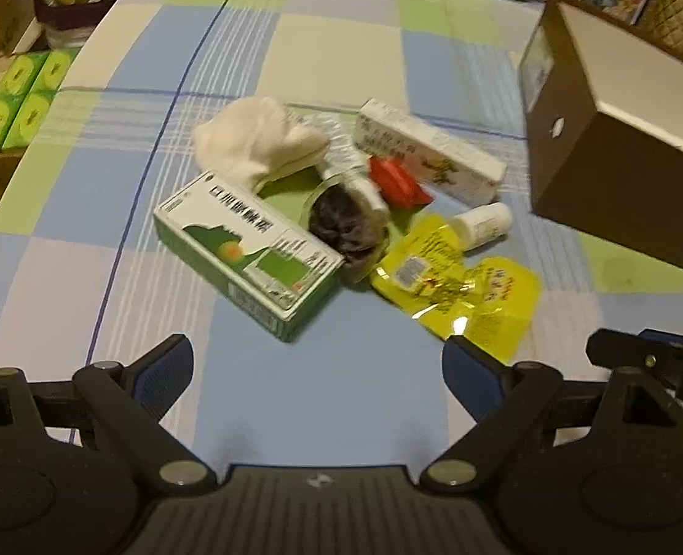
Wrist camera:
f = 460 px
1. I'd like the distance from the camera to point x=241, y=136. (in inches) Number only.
12.1
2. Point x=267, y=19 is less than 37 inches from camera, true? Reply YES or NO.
YES
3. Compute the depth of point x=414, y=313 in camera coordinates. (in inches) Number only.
11.7
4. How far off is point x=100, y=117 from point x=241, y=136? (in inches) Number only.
5.9
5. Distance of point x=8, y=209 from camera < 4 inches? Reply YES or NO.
NO
